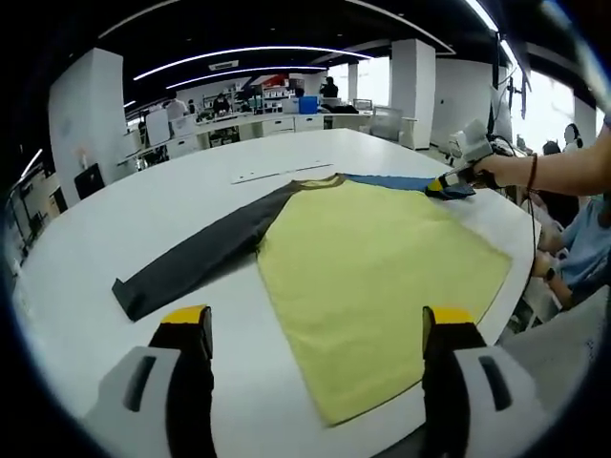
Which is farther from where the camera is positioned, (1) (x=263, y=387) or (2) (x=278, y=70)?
(2) (x=278, y=70)

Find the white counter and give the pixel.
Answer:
[115,219]

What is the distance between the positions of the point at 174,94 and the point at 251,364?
6781 mm

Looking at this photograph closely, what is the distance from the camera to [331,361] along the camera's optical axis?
0.499ft

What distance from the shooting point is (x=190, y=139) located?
1.749 meters

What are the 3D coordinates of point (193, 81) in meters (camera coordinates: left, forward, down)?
(3.523, 3.934, -4.181)

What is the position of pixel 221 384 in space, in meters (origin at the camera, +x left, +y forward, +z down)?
(0.086, 0.126, 0.145)

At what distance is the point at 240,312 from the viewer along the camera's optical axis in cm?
19.7

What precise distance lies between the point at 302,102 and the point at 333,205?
8.140ft

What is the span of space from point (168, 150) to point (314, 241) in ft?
7.423

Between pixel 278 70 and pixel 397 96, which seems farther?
pixel 278 70

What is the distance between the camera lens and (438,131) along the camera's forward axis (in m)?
3.808

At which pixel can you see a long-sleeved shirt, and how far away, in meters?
(372, 257), 0.260 meters

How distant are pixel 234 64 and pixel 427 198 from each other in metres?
6.284

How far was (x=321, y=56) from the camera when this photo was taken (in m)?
4.666

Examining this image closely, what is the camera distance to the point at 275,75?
4.925 metres

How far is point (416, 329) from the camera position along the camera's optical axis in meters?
0.170

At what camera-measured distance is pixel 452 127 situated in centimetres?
341.7

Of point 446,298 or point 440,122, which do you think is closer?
point 446,298
